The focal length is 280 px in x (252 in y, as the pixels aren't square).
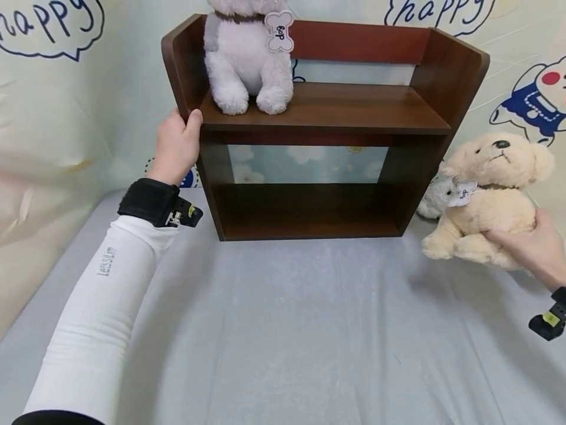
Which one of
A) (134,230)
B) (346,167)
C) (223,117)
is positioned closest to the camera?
(134,230)

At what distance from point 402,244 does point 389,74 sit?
386 millimetres

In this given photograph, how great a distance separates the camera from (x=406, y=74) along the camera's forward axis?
522 millimetres

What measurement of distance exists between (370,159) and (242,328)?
51.1 centimetres

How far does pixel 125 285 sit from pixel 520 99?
2.669ft

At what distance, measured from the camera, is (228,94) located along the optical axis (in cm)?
39.3

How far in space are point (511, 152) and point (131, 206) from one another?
0.48 m

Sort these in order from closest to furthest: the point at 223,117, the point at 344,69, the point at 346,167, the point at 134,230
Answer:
the point at 134,230
the point at 223,117
the point at 344,69
the point at 346,167

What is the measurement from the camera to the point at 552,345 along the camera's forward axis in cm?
42.8

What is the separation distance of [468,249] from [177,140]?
0.43 meters

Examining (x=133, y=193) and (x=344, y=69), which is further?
(x=344, y=69)

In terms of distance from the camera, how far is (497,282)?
0.52m

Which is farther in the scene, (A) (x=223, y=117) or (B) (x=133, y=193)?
(A) (x=223, y=117)

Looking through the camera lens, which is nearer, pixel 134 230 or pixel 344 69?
pixel 134 230

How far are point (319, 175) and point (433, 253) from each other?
390 mm

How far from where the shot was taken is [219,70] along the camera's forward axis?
15.06 inches

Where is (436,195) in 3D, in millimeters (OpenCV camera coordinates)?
(364, -44, 622)

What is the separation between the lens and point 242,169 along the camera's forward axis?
28.22 inches

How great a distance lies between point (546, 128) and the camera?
0.55 m

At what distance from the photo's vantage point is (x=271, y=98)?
402mm

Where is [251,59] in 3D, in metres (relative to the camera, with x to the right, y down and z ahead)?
(-0.041, -0.224, 0.373)

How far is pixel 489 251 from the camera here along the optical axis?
1.188ft

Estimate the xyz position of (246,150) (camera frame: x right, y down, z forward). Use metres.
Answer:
(-0.085, -0.164, 0.678)
